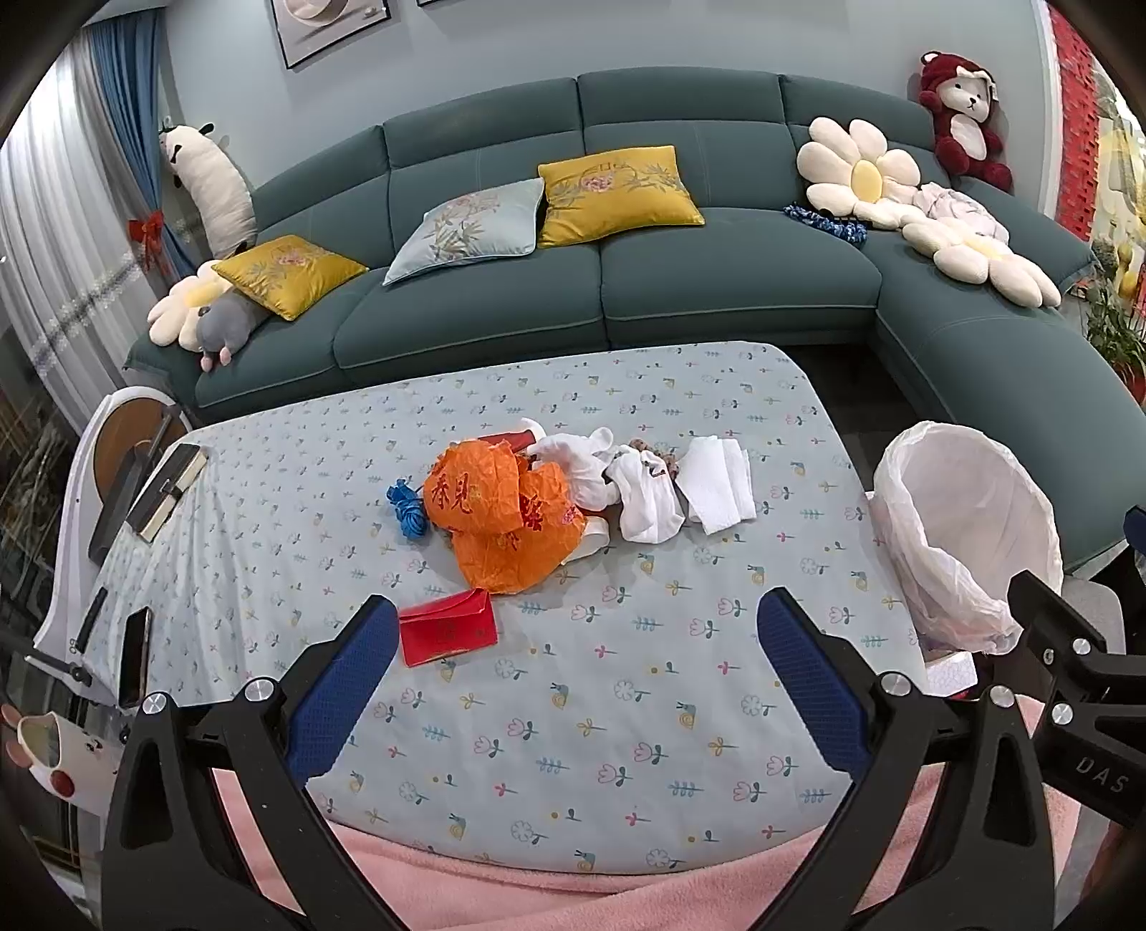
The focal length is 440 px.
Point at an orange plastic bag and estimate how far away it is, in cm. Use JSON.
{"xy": [471, 486], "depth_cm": 36.0}
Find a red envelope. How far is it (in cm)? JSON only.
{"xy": [451, 625], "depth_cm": 34.3}
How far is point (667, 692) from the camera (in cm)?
29.2
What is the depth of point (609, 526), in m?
0.405
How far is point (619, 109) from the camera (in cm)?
109.5
